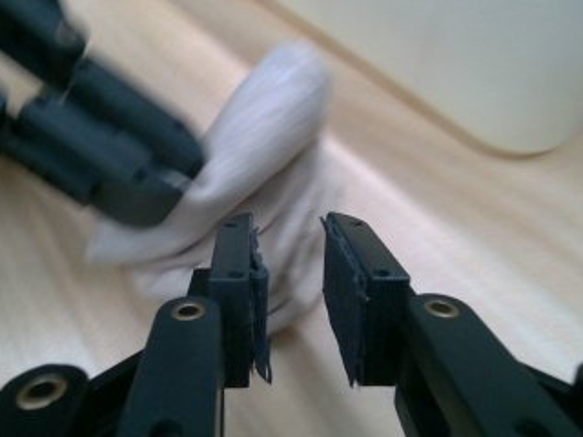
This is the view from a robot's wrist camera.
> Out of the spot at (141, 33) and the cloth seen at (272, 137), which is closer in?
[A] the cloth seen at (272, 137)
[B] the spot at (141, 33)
[A] the cloth seen at (272, 137)
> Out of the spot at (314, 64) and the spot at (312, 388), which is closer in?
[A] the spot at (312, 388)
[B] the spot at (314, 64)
[B] the spot at (314, 64)
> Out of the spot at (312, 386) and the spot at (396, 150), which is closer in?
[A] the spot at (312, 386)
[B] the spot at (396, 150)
[A] the spot at (312, 386)
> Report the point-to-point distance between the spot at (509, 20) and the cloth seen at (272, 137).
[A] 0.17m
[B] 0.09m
[B] 0.09m
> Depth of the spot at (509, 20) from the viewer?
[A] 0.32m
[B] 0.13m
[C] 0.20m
[B] 0.13m
